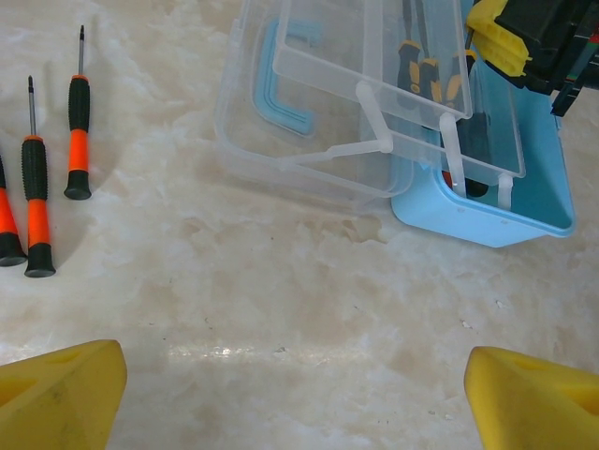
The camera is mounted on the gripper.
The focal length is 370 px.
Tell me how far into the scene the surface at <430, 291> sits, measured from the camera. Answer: Roughly 0.330 m.
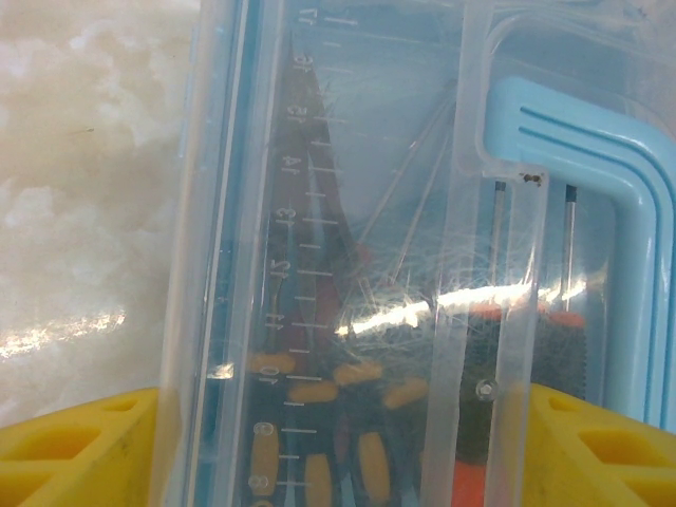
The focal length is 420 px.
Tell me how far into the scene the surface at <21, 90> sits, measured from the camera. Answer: Roughly 0.171 m.
